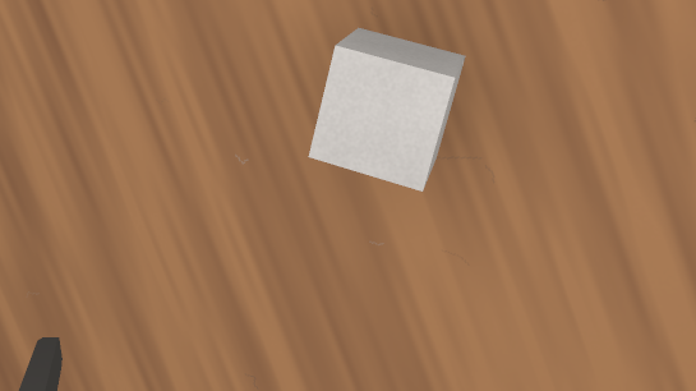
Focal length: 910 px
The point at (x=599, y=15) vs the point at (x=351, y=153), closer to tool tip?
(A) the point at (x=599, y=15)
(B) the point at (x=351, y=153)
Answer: (B) the point at (x=351, y=153)
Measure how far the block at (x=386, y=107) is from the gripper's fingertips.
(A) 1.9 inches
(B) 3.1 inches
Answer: (A) 1.9 inches
